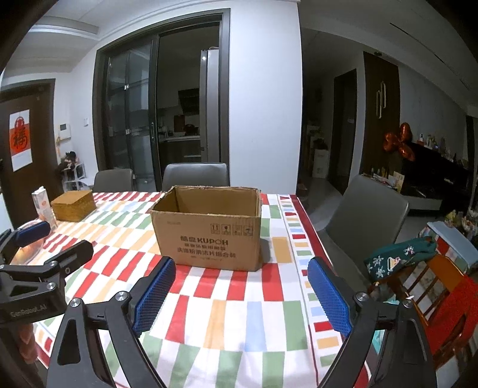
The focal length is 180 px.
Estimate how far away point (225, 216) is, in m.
0.336
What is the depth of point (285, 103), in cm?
127.4
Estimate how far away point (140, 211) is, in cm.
66.0
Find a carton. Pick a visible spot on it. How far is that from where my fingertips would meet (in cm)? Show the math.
Where the fingertips would meet: at (243, 256), depth ≈ 12.9 cm
Carton: at (203, 226), depth ≈ 35.1 cm
Ahead = object depth - fingertip depth = 35.1 - 12.9 = 22.2 cm
Right of the fingertips ≈ -7.5 cm
Down from the fingertips ≈ 0.5 cm
Straight-line distance = sqrt(ahead^2 + right^2 + down^2) = sqrt(22.2^2 + (-7.5)^2 + 0.5^2) = 23.4 cm
